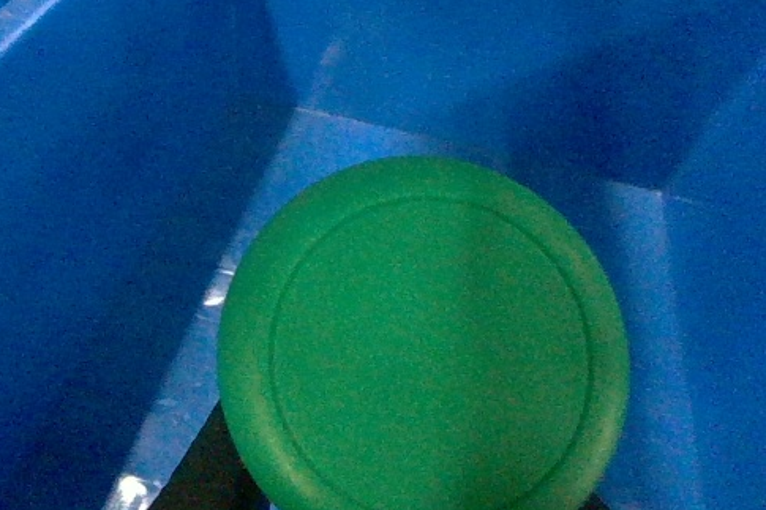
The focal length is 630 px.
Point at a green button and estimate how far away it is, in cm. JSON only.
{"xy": [422, 362], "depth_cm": 6.3}
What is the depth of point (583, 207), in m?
0.414
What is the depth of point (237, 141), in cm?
43.2
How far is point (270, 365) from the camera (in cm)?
6.4
